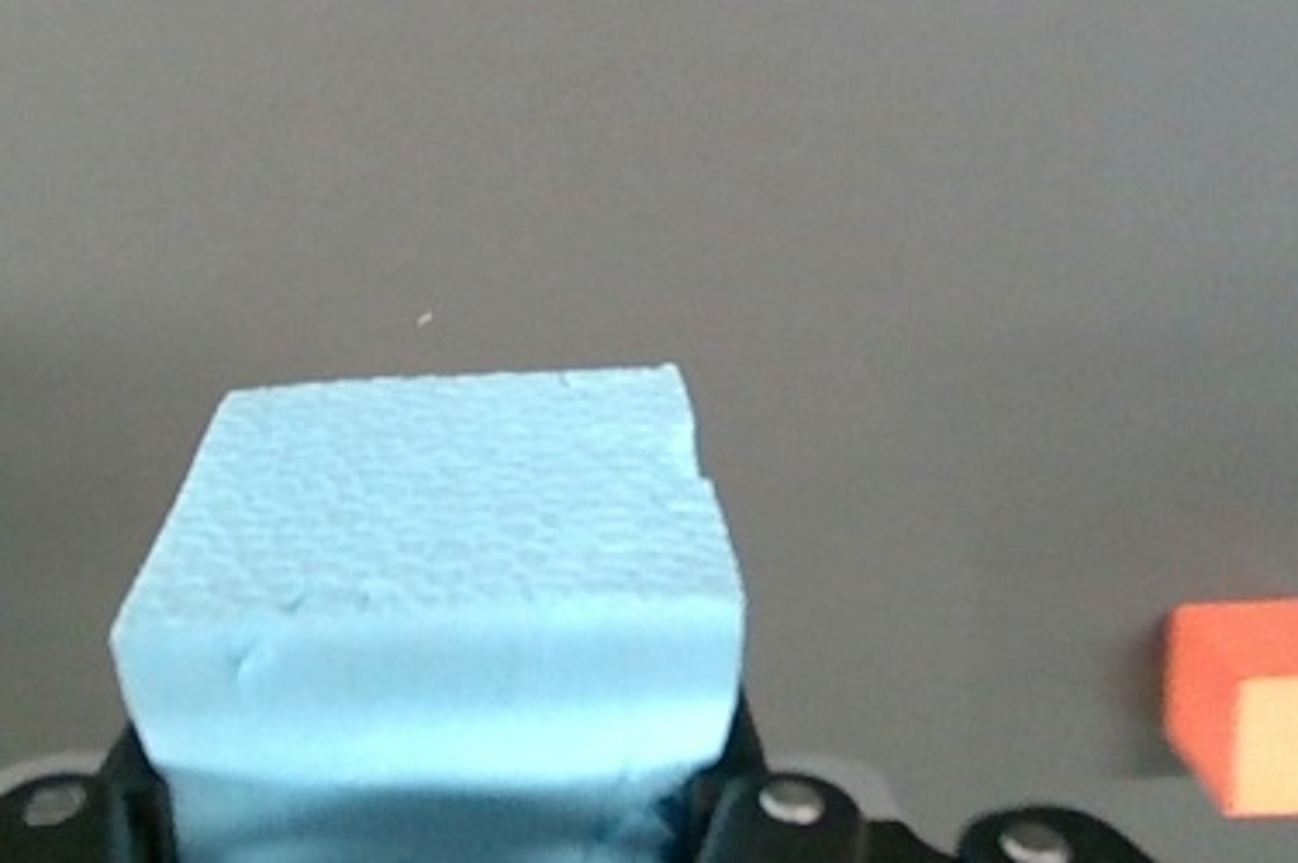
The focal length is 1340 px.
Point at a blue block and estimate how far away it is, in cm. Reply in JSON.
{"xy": [433, 557], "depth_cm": 14.0}
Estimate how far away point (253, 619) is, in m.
0.131
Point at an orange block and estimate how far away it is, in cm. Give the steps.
Location: (1279, 702)
Edges: (1279, 598), (1279, 816)
Size in pixels = 816 − 598 = 218 px
Real size ≈ 8.9 cm
Distance = focal length × real size ÷ size in pixels = 1340 × 8.9 ÷ 218 = 54.7 cm
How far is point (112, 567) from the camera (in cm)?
59.6
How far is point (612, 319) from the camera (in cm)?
56.6
